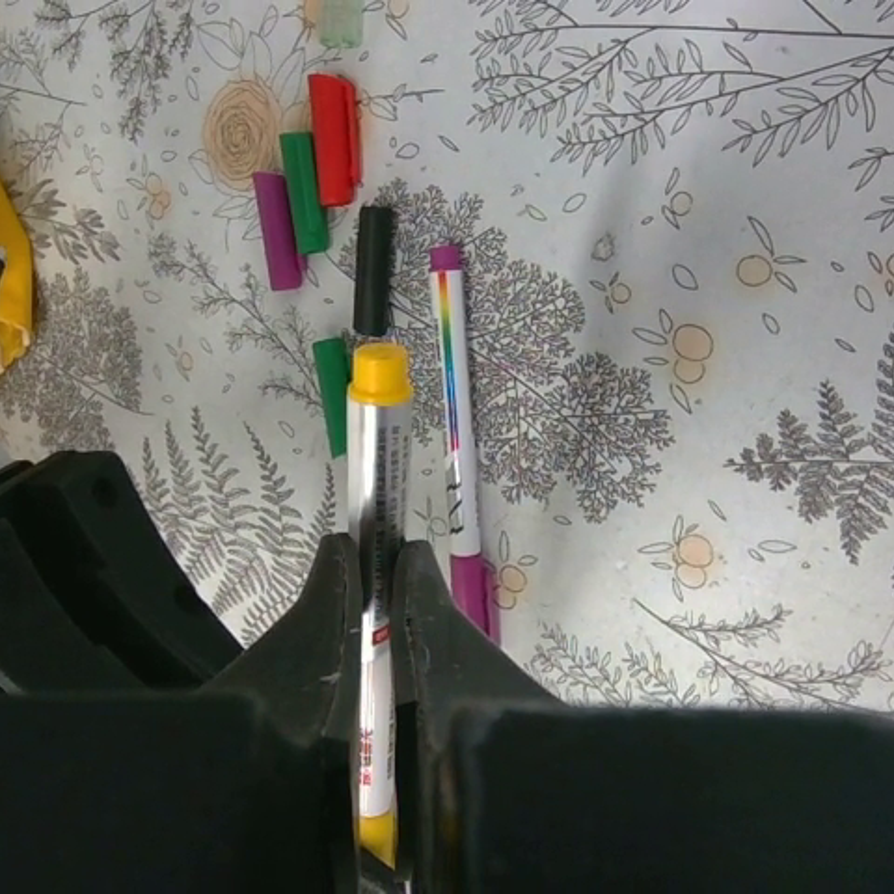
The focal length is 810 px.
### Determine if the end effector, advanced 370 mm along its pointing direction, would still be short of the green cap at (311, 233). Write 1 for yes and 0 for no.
0

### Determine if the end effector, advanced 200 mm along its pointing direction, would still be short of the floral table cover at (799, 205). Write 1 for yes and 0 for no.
0

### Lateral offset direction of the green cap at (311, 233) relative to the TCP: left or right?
left

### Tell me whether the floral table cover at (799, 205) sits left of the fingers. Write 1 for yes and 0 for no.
0

